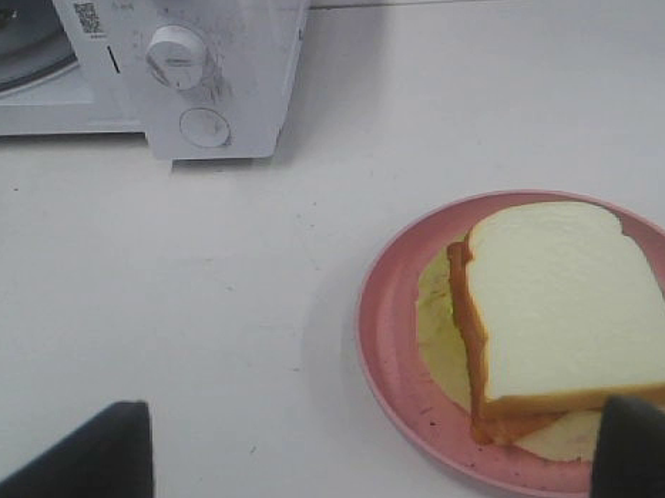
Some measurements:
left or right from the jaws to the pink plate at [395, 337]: Right.
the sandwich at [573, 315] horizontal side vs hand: Right.
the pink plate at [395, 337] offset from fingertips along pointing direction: 28.3 centimeters.
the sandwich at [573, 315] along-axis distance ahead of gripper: 23.6 centimeters.
